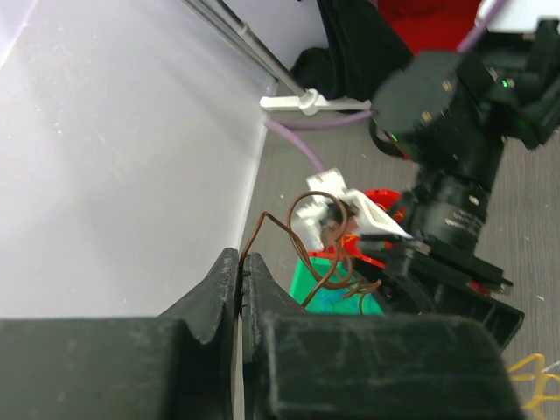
Distance from camera to the spot at pixel <259, 116> minus distance to the spot at pixel <165, 208>: what is it?
A: 14.3 cm
B: 40.9 cm
C: 24.2 cm
Answer:
C
Distance from camera to the spot at pixel <402, 165> minus distance to the spot at pixel <448, 185>: what is it?
A: 14.7 cm
B: 67.9 cm
C: 40.7 cm
D: 24.5 cm
Answer:
C
Distance from camera to the spot at pixel <250, 201> minus distance to the spot at pixel <38, 103>: what is it?
A: 12.6 cm
B: 50.6 cm
C: 20.0 cm
D: 31.8 cm
Answer:
D
